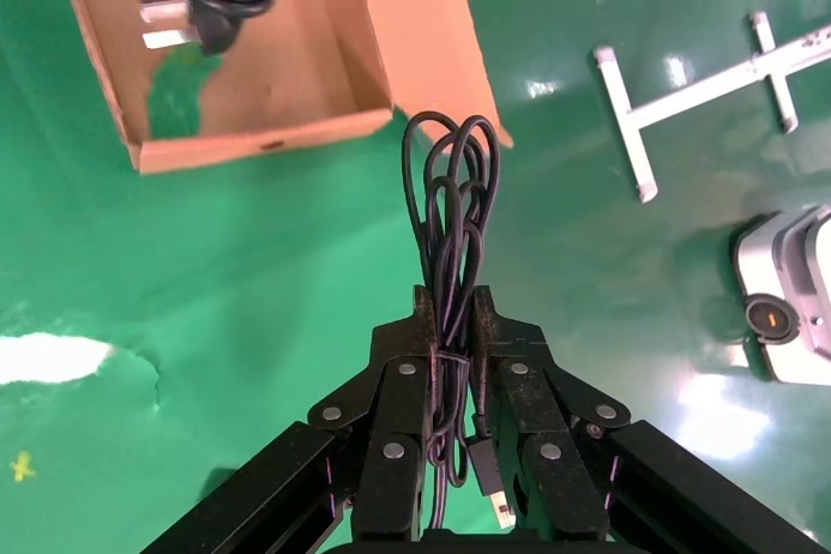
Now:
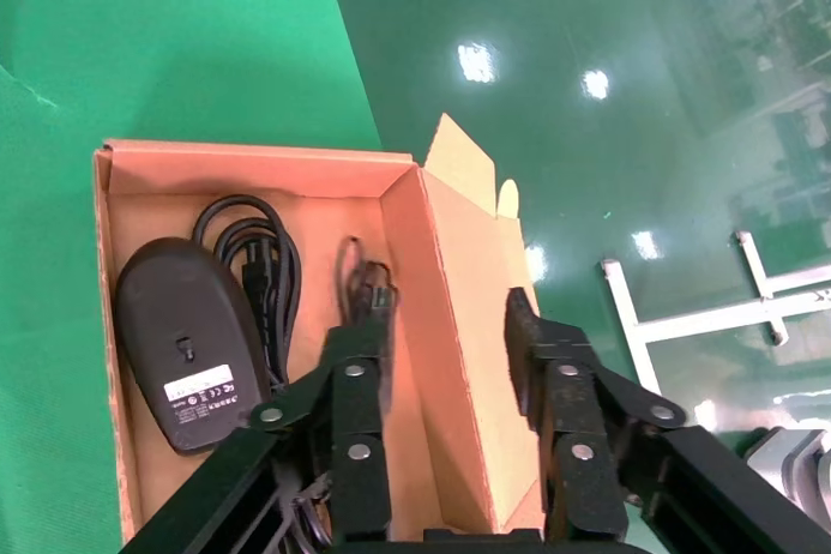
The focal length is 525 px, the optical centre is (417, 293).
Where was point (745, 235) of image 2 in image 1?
[759, 15]
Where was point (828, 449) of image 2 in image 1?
[819, 220]
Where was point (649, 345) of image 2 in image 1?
[642, 131]
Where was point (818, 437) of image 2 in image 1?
[812, 213]
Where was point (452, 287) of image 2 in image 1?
out of view
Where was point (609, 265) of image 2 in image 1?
[602, 52]
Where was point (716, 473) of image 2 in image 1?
on the gripper
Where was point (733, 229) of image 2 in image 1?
[747, 12]
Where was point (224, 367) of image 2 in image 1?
out of view
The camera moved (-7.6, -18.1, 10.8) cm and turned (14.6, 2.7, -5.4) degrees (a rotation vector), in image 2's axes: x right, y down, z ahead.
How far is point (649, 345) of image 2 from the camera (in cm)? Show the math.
Match in image 1: (642, 131)
Lens distortion: small
Corrected for the turn = (642, 131) rotated by (-14.6, -2.7, 5.4) degrees = (612, 290)
Shift in y = 290 − 345 = -55 px
Pixels from centre = 290 − 293 = -3 px
Depth = (focal length × move down − pixels from centre × move ahead) ÷ shift = (525 × (-18.1) − (-3) × 10.8) ÷ (-55) = (-9502.5 − (-32.4)) ÷ (-55) = -9470.1 ÷ (-55) = 172.2 cm
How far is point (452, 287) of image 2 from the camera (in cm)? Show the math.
Match in image 1: out of view, so can't triangulate
Estimated depth ≈ 33.7 cm
